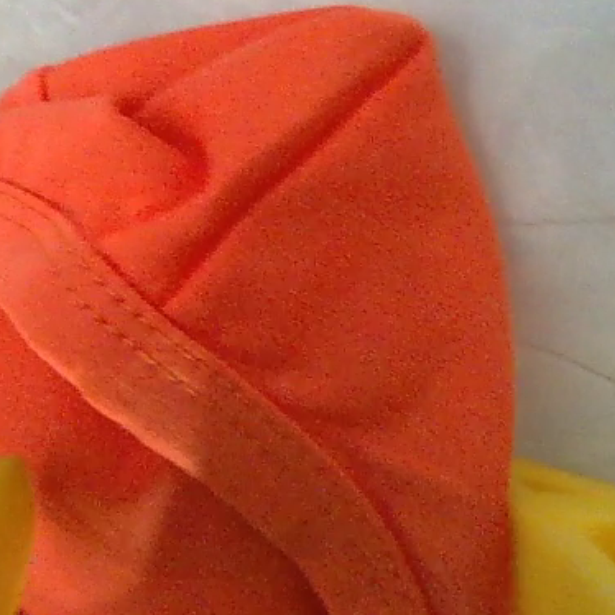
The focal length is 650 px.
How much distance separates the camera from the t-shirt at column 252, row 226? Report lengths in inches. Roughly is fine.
Approximately 3 inches.

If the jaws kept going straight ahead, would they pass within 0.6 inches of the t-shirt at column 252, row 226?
No.

